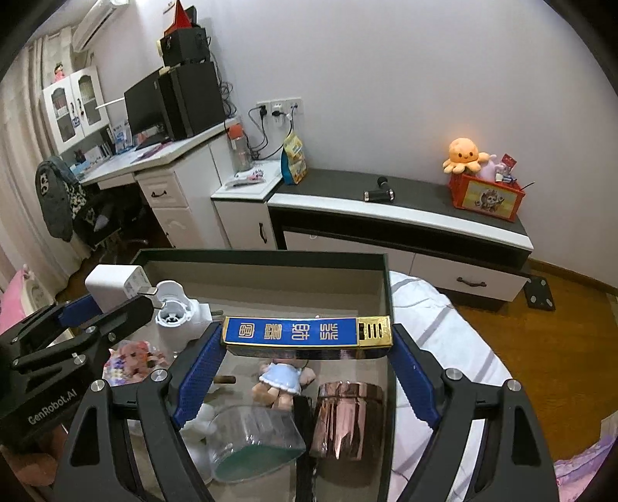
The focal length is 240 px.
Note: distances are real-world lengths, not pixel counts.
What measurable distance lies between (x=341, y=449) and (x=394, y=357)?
67 mm

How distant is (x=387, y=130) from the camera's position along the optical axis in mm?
911

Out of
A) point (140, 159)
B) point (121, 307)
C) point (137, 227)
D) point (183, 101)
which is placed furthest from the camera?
point (137, 227)

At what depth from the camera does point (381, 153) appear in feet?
3.287

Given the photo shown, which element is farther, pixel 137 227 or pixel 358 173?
pixel 137 227

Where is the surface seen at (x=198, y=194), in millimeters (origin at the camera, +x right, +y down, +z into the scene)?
(-479, -318, 976)

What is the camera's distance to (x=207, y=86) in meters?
0.842

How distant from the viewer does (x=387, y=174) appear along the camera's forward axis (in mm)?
1062

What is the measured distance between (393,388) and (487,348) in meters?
0.130

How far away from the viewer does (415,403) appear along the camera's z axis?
2.75 inches

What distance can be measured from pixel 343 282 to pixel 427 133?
39.89 inches

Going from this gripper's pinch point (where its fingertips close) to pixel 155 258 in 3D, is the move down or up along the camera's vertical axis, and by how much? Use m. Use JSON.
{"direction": "up", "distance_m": 0.045}

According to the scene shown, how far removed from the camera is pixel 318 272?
217mm

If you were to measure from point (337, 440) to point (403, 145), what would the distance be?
3.734ft

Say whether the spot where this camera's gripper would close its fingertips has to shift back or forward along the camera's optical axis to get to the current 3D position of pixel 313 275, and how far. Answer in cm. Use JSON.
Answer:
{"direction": "forward", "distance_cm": 9.1}

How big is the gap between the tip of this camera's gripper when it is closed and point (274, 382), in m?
0.054

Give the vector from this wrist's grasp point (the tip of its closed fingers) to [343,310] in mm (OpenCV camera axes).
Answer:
(36, 7, 92)

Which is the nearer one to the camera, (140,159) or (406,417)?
(406,417)

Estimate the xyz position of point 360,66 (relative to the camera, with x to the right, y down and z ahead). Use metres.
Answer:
(0.242, -0.847, 0.733)

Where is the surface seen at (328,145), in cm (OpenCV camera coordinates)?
(11.8, -58.8, 106.7)

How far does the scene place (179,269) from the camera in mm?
248

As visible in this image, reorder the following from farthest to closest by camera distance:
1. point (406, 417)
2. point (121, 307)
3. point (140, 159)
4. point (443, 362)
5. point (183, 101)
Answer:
point (140, 159)
point (183, 101)
point (443, 362)
point (406, 417)
point (121, 307)

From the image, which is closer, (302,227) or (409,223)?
(409,223)

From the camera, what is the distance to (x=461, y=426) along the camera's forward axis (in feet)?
0.143

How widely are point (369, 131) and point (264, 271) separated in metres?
1.008

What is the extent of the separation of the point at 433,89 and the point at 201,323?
1132 mm

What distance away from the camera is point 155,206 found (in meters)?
0.981
